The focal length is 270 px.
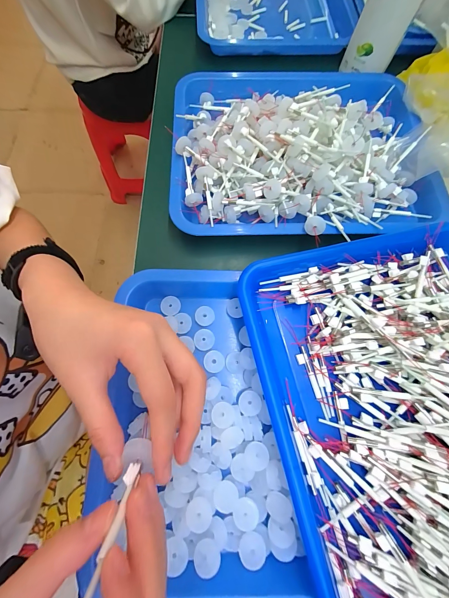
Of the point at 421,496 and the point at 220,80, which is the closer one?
the point at 421,496

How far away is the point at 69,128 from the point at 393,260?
64.14 inches

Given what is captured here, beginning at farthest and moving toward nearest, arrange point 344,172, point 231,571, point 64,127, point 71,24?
1. point 64,127
2. point 71,24
3. point 344,172
4. point 231,571

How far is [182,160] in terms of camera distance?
0.312m

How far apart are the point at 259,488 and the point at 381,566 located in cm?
9.2

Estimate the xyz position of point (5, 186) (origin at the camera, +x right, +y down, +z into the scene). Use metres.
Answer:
(-0.239, -0.125, 0.276)

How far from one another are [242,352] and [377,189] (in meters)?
0.252

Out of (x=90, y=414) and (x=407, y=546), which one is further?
(x=407, y=546)

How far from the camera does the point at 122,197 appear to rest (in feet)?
3.645

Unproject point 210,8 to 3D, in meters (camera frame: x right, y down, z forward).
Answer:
(-0.023, -0.509, 0.406)

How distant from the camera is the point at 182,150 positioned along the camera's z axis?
30.5 centimetres

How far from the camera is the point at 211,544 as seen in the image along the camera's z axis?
0.242m

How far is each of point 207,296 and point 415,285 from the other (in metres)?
0.204

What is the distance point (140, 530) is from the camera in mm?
138

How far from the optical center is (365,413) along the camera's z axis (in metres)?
0.245

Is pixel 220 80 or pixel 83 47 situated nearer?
pixel 220 80

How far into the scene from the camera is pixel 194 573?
9.30 inches

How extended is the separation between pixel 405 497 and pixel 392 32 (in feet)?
1.704

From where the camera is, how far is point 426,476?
0.220 meters

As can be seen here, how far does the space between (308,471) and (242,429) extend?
0.196 ft

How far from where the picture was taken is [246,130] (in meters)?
0.281

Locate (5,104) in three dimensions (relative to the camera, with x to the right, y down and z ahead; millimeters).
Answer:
(-1289, -1156, 1428)

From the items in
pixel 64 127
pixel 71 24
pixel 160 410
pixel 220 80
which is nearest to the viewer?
pixel 160 410
